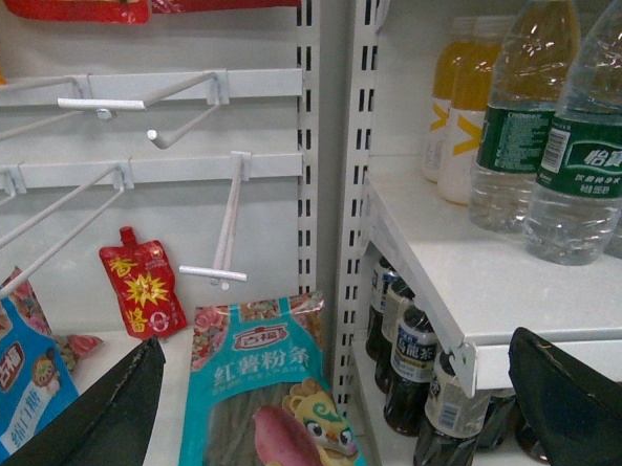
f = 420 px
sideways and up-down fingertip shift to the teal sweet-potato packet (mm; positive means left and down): (38, 299)
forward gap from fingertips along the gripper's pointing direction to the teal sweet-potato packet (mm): 225
